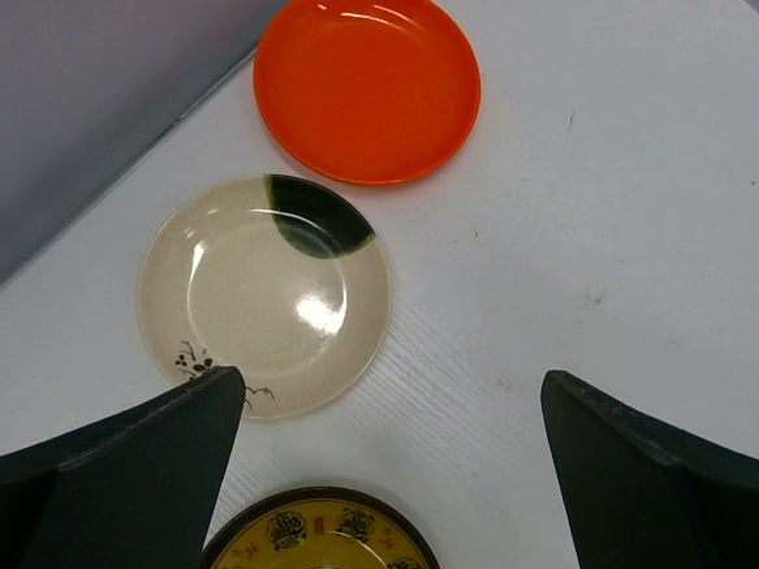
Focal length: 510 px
Q: Quick check: is the hand left or right of the orange plate at (367,85) in the frame?
A: right
Q: Going sideways, which direction moves the gripper away from the dark-patched cream plate at (263,293): right or left?
A: right
Q: Down or up: in the picture, where is the orange plate at (367,85) compared with the dark-patched cream plate at (263,293)?
A: up
Q: Is a 16 centimeters forward movement of the gripper going to undershoot the orange plate at (367,85) with the fingertips?
A: yes
